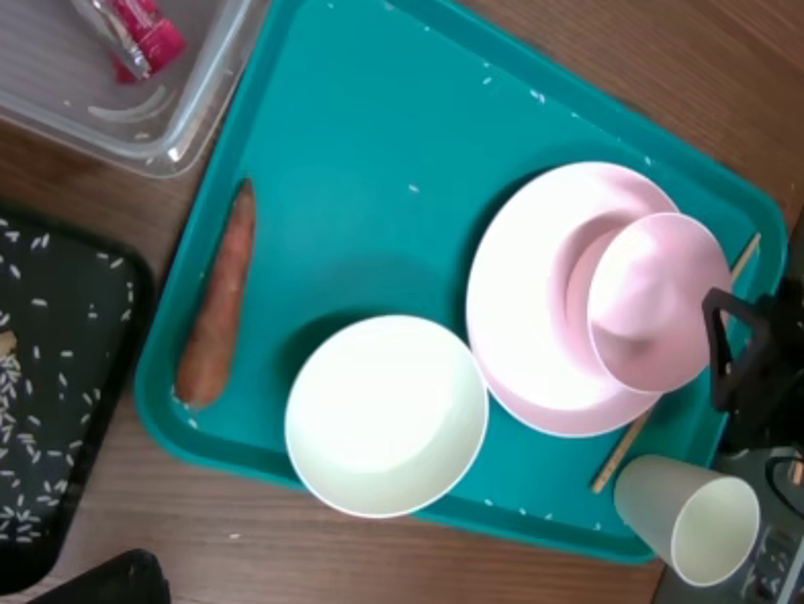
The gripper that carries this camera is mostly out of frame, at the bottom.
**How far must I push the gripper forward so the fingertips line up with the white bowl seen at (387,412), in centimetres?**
27.9cm in the pointing direction.

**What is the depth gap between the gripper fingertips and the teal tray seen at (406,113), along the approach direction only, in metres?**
Estimated 0.352m.

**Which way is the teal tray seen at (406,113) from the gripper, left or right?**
Left for the teal tray seen at (406,113).

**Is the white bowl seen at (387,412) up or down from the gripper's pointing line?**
The gripper should go down.

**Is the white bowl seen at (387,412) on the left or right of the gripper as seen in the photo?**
Left!

